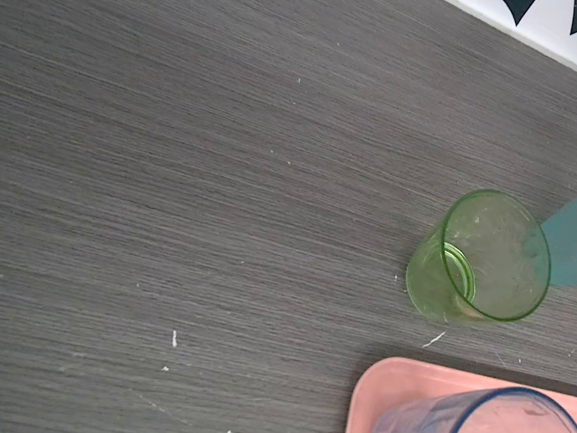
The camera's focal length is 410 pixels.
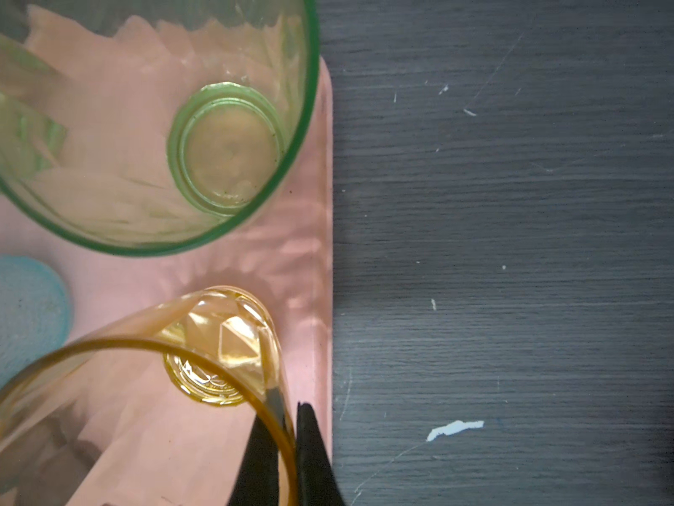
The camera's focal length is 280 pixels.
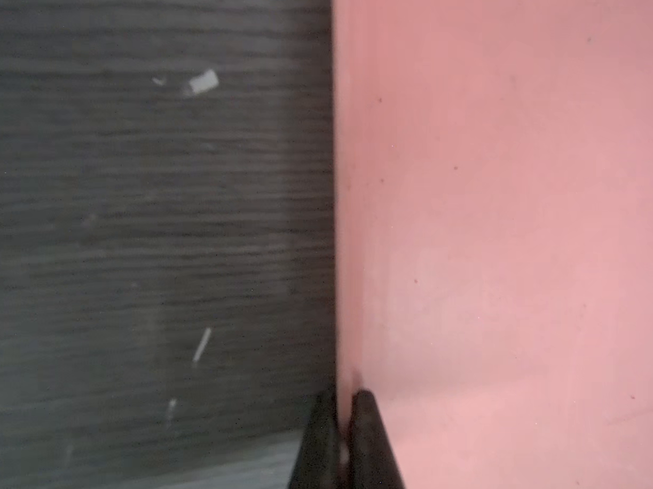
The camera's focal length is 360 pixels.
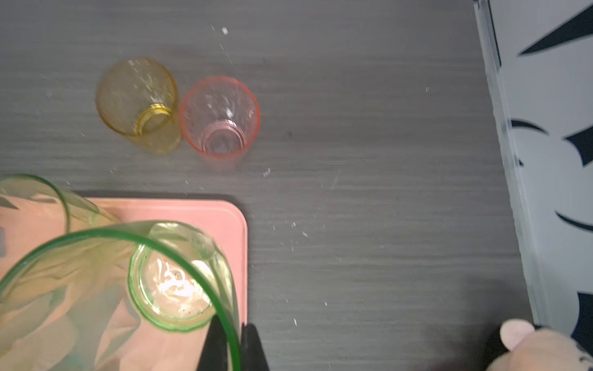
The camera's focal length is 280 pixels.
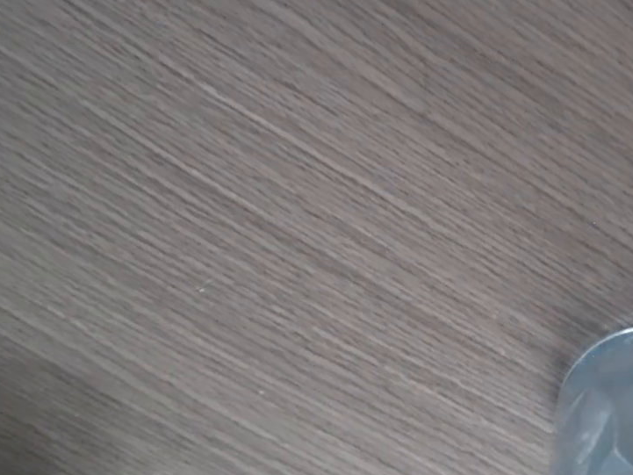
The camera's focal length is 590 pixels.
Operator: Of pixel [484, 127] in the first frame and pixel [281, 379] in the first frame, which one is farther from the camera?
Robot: pixel [484, 127] in the first frame
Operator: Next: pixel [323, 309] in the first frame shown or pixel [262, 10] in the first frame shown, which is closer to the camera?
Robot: pixel [323, 309] in the first frame shown
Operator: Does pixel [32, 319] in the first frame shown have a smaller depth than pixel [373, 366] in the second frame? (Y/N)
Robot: N
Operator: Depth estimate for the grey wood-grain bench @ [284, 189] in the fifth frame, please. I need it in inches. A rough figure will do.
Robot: 8 inches
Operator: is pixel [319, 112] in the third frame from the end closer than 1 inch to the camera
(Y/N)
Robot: N
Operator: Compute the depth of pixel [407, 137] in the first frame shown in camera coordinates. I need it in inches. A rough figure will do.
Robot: 15 inches
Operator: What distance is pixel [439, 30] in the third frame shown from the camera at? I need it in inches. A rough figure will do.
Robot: 3 inches
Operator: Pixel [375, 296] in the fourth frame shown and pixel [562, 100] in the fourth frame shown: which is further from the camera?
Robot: pixel [562, 100] in the fourth frame shown
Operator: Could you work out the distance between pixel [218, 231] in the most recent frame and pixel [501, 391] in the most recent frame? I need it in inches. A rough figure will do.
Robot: 4 inches
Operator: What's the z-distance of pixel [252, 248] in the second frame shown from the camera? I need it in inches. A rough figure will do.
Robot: 6 inches
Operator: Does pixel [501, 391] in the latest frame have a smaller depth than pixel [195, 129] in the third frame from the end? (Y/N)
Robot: N
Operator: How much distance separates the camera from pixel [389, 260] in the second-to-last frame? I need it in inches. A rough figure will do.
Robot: 15 inches
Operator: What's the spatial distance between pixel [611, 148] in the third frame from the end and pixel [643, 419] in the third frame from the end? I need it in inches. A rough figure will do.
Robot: 4 inches
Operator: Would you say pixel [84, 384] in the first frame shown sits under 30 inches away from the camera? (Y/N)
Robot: Y
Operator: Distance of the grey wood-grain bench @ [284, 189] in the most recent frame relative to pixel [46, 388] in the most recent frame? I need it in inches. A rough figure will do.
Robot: 4 inches
